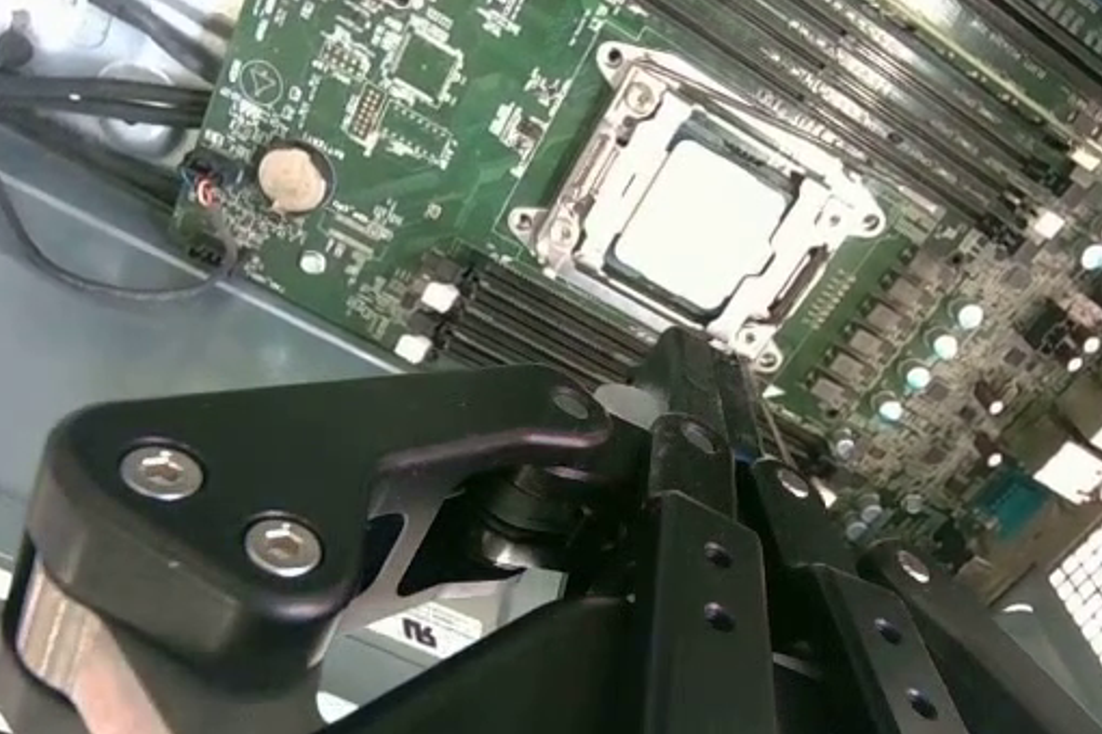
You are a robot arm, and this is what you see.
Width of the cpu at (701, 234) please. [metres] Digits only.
0.043
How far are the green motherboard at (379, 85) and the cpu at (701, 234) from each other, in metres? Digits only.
0.106
